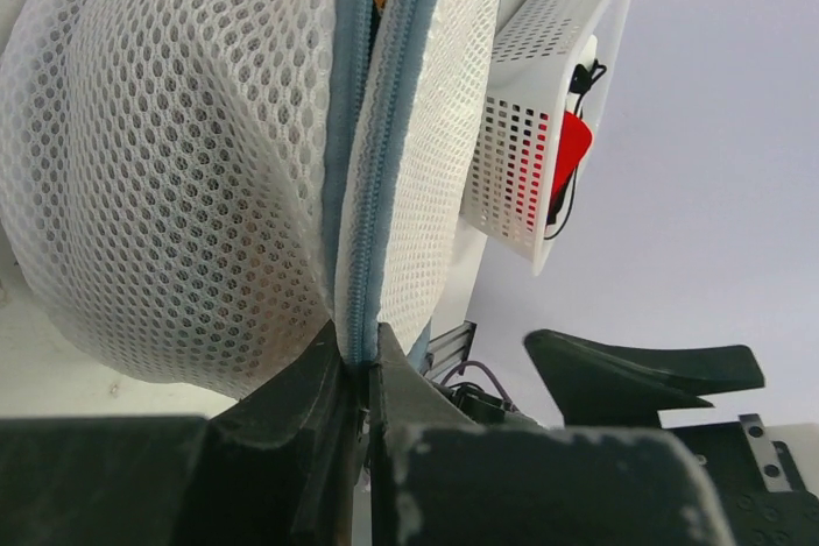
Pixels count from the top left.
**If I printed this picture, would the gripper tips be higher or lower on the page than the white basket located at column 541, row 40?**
In the picture, the gripper tips appear lower than the white basket located at column 541, row 40.

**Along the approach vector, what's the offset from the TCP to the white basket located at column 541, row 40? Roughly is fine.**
380 millimetres along the approach axis.

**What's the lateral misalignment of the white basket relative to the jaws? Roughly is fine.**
Looks like 150 millimetres right.

